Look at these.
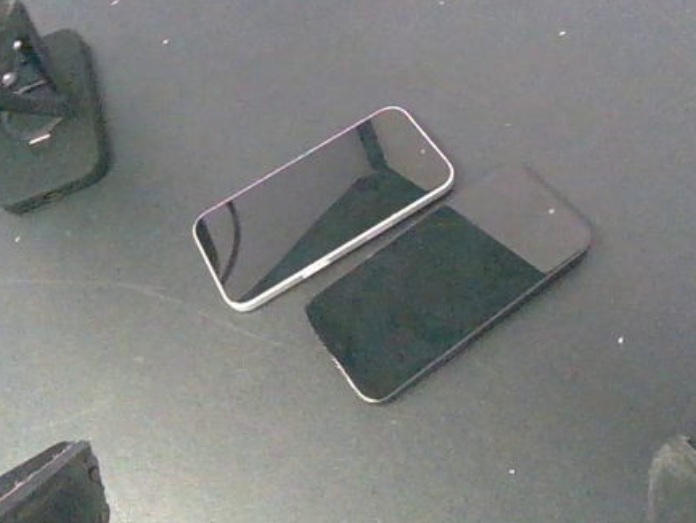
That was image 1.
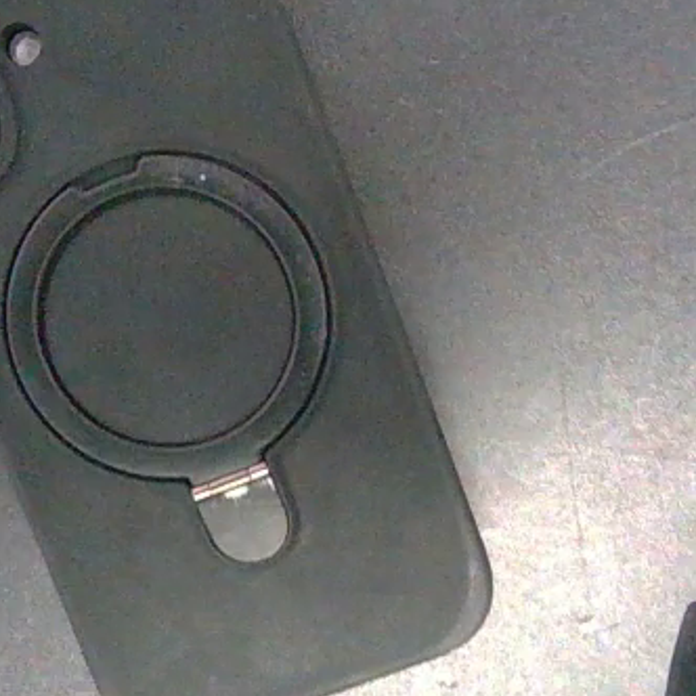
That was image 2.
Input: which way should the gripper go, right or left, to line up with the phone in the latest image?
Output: Left
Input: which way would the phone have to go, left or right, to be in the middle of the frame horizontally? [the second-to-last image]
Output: Left
